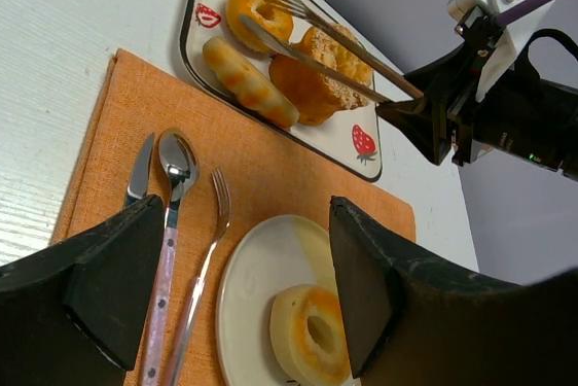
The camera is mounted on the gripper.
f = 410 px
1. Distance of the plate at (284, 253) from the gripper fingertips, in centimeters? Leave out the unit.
26.8
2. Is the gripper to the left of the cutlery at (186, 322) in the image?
no
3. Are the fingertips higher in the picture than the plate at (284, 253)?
yes
